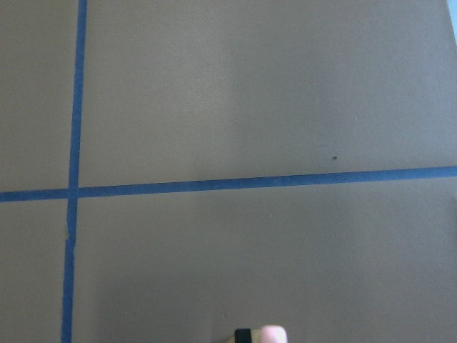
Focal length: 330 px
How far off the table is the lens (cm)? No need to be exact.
32 cm.

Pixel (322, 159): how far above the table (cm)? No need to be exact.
0 cm.

